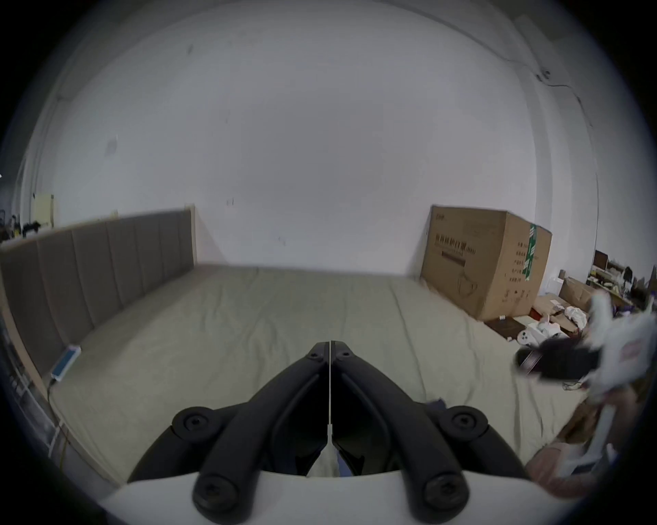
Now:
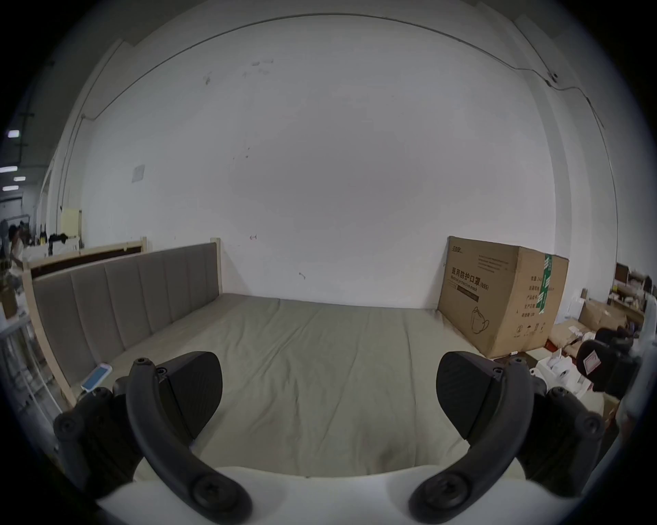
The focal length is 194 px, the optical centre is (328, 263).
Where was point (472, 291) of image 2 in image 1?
[458, 256]
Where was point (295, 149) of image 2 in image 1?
[278, 111]
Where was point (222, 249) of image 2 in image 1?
[197, 217]
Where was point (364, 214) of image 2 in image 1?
[348, 177]
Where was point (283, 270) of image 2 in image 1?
[262, 236]
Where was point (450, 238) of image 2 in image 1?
[433, 206]
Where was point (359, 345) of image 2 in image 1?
[348, 307]
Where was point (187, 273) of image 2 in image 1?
[159, 240]
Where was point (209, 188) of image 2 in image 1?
[185, 152]
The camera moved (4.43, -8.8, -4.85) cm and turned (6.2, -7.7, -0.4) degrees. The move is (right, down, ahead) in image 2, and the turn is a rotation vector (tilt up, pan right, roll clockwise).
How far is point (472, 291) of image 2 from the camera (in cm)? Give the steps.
Match in image 1: (458, 256)
Lens distortion: too large to triangulate
Depth by eye ≈ 82.4 cm
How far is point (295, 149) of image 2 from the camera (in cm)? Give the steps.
Match in image 1: (278, 111)
Lens distortion: too large to triangulate
Depth by eye ≈ 107.1 cm
